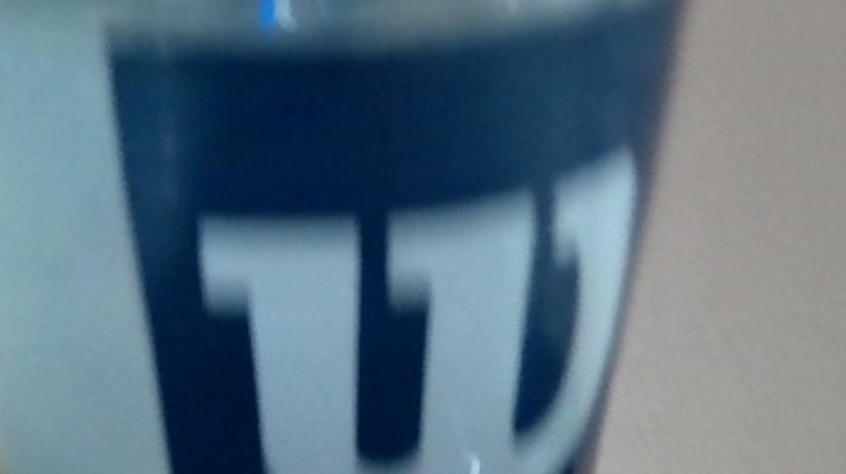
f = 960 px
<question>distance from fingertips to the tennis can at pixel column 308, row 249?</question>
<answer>It measures 9.3 cm.</answer>
